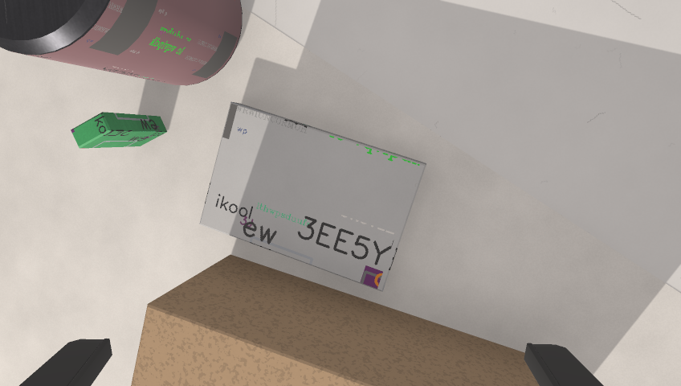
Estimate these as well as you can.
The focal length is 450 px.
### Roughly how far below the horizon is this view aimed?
~77°

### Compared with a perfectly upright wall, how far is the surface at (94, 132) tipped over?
~89°

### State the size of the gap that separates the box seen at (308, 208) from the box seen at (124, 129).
~4.0 cm

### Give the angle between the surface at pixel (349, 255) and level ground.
~0°

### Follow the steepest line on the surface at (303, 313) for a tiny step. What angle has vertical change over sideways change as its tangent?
~90°

